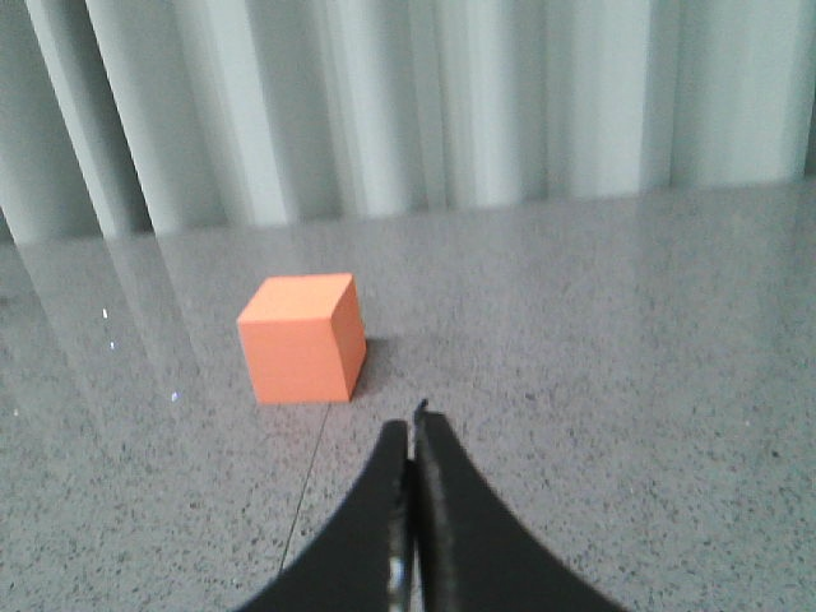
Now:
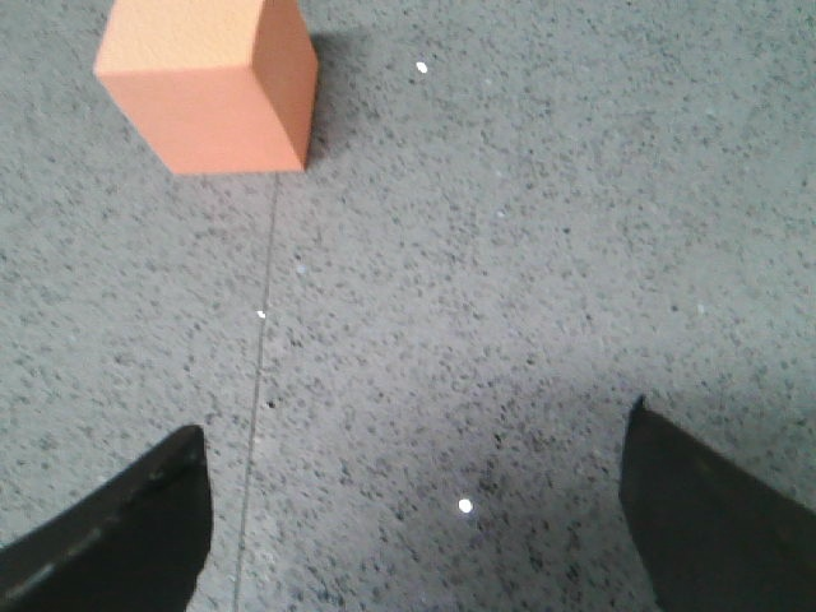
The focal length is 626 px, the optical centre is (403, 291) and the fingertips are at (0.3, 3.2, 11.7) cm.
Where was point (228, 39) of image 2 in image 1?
[319, 308]
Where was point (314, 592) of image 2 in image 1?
out of view
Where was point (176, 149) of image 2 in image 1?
[268, 381]
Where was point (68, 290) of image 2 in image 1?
[166, 466]
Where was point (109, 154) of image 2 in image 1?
[215, 394]
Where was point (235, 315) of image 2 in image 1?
[286, 479]
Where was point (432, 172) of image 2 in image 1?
[438, 402]
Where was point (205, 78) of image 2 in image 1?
[302, 325]
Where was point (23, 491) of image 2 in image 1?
[95, 589]
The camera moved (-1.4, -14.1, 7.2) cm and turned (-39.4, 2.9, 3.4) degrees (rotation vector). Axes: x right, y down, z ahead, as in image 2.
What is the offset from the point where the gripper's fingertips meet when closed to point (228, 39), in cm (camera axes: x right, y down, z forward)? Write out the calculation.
Match in image 1: (319, 308)
Lens distortion: small
Corrected for the turn = (319, 308) rotated by (39.4, -2.9, -3.4) degrees = (244, -189)
Shift in y = -189 - 39 = -228 px
Pixels from centre = -189 - 291 = -480 px
Depth = (focal length * move down - pixels from centre * move ahead) / shift = (626 * (-14.1) - (-480) * 7.2) / (-228) = (-8826.6 - (-3456)) / (-228) = -5370.6 / (-228) = 23.6 cm
Right of the camera = (x - centre x) * depth / focal length = (228 - 403) * 23.6 / 626 = -6.6 cm
Down from the camera = (y - centre y) * depth / focal length = (39 - 291) * 23.6 / 626 = -9.5 cm
From the fingertips = (right, down, depth) - fingertips = (-6.6, -9.5, 23.6) - (0.3, 3.2, 11.7) = (-6.9, -12.7, 11.9) cm
If I closed now, would that point be between the fingertips? no
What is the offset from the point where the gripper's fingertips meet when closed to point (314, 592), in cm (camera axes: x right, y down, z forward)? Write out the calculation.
Match in image 1: out of view, so can't triangulate
Depth ~ 20.6 cm
Right of the camera = (x - centre x) * depth / focal length = (314 - 403) * 20.6 / 626 = -2.9 cm
Down from the camera = (y - centre y) * depth / focal length = (592 - 291) * 20.6 / 626 = 9.9 cm
From the fingertips = (right, down, depth) - fingertips = (-2.9, 9.9, 20.6) - (0.3, 3.2, 11.7) = (-3.2, 6.7, 8.9) cm
If I closed now, would that point be between the fingertips? no
